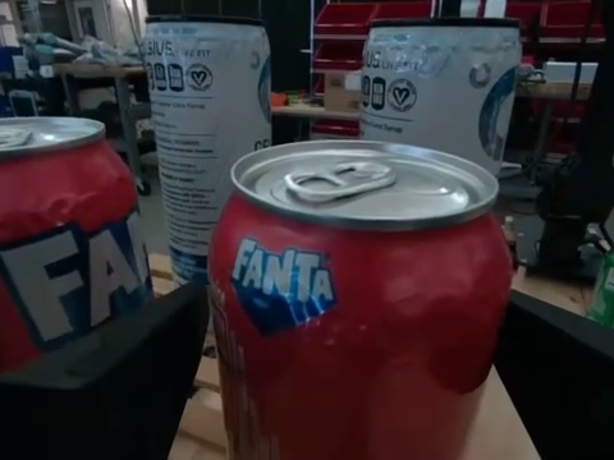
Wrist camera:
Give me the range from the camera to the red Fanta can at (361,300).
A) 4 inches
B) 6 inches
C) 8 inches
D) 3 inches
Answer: D
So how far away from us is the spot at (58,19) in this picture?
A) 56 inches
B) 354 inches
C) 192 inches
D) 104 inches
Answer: C
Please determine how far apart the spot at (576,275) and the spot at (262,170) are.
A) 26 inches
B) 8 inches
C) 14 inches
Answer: A
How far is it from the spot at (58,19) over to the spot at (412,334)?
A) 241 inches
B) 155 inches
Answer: A
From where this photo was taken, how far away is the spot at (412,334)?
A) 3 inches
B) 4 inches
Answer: A
